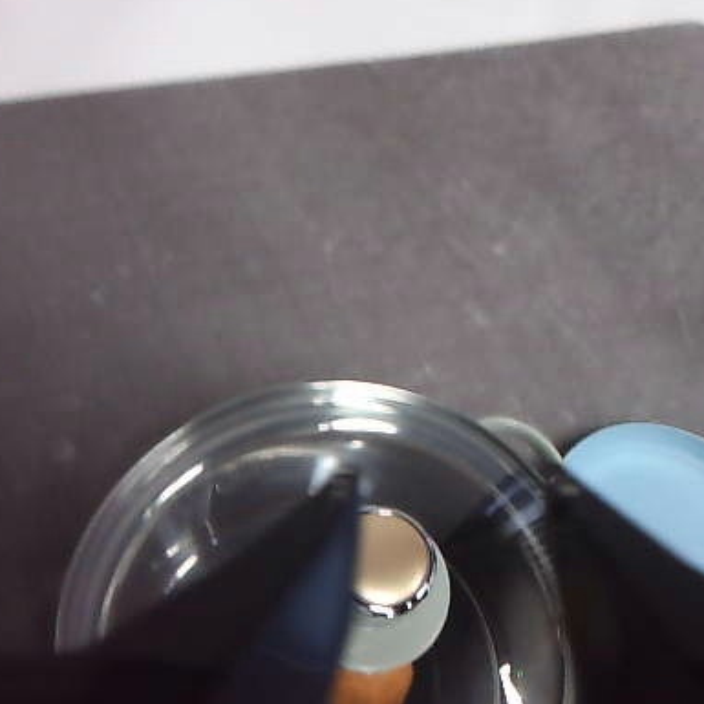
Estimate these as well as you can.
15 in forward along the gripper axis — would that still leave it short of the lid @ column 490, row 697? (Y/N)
N.
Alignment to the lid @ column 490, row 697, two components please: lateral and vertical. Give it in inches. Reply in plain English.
Translate 0.7 in right and 10.0 in down.
